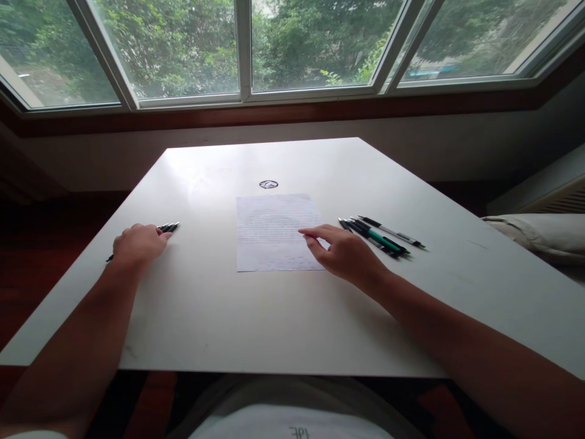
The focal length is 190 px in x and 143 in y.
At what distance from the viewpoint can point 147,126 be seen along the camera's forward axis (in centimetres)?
107.1

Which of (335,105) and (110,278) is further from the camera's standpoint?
(335,105)

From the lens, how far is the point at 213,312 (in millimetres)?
328

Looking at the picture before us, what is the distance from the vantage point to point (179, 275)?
1.062 ft

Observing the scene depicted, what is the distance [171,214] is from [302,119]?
128.2 centimetres

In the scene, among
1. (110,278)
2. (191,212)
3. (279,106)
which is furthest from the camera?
(279,106)

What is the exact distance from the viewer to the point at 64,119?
862mm

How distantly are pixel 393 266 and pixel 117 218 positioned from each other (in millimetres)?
670

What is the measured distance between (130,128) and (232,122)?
704 mm

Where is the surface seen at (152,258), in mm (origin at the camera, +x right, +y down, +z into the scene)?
(-233, 90, 275)

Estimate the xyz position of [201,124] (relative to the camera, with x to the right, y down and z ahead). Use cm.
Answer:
(-60.3, -86.2, 118.3)

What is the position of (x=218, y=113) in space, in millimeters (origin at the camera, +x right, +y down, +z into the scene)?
(-455, -889, 1121)

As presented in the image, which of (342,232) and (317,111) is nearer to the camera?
(342,232)

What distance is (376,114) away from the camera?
1346 millimetres

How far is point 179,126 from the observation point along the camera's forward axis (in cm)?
113.9

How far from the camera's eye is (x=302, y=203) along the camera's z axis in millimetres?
553

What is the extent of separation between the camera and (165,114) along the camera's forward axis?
1021 millimetres

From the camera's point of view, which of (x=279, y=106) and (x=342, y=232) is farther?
(x=279, y=106)

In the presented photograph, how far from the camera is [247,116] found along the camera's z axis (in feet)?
3.928

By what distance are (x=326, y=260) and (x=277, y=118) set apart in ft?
4.443

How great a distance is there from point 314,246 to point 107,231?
50.8 centimetres

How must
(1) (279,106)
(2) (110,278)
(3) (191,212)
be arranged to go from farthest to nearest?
(1) (279,106) > (3) (191,212) > (2) (110,278)

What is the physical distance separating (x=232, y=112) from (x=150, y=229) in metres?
1.240
